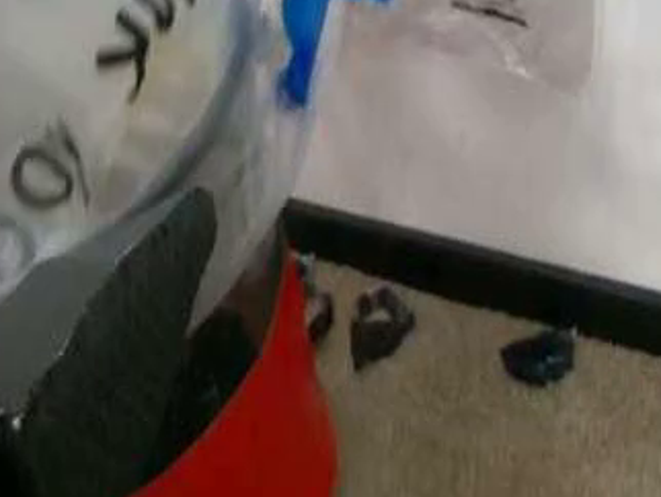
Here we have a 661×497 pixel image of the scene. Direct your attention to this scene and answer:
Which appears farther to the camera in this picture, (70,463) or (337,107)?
(337,107)

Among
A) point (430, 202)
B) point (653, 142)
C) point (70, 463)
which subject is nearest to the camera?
point (70, 463)

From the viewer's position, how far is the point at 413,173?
0.59 meters

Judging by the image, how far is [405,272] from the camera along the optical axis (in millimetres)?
644

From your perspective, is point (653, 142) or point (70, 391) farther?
point (653, 142)

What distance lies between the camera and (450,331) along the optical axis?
23.93 inches

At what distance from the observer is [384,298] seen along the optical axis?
647 millimetres

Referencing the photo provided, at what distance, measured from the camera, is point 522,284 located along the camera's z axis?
57.9cm

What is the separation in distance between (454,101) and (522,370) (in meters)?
0.18

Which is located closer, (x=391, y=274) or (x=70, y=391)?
(x=70, y=391)

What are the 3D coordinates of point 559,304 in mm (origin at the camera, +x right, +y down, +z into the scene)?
(200, 37, 567)

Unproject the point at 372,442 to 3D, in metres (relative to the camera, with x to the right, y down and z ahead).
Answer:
(0.036, 0.119, 0.555)

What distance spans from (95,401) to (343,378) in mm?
521

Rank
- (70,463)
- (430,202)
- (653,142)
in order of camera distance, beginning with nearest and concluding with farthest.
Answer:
(70,463) → (653,142) → (430,202)

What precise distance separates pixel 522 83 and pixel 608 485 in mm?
237

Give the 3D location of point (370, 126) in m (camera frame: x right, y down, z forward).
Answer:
(0.037, -0.082, 0.594)

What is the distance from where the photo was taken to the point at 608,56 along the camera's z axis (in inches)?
17.62

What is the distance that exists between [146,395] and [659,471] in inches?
18.95

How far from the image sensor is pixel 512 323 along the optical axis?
596 mm

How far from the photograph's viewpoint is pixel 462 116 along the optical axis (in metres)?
0.54

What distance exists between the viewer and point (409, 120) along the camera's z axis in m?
0.57

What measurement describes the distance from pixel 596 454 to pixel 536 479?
49mm

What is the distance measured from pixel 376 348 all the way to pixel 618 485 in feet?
0.74
